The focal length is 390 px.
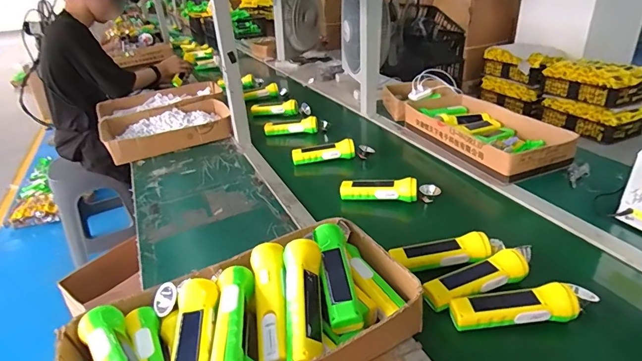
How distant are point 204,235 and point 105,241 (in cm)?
109.9

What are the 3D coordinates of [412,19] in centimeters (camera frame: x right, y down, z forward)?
(40.6, -71.1, 173.6)

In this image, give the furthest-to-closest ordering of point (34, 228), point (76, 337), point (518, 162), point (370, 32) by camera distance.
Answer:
point (34, 228), point (370, 32), point (518, 162), point (76, 337)

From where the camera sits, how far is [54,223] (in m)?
2.084

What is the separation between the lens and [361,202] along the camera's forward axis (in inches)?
33.85

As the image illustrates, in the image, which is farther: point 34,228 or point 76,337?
point 34,228

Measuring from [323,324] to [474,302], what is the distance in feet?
0.711

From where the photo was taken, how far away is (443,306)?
572 mm

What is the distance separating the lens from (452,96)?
1225 millimetres

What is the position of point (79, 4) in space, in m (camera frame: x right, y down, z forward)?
(-0.910, -0.664, 1.479)

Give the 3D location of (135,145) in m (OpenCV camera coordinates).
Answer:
(-0.513, -0.098, 1.088)

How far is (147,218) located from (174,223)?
0.226 feet

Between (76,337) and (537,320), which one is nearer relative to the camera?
(76,337)

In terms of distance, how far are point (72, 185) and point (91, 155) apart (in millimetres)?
145

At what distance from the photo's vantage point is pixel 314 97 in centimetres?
165.2

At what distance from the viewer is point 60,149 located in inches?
60.79

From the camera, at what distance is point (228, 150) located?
112.0 centimetres

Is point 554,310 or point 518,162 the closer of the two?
point 554,310

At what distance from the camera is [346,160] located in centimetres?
103.7

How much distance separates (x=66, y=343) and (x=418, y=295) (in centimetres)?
43.7

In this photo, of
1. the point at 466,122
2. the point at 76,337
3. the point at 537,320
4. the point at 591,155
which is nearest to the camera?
the point at 76,337

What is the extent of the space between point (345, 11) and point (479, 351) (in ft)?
4.263

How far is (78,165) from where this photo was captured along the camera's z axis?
1551 mm
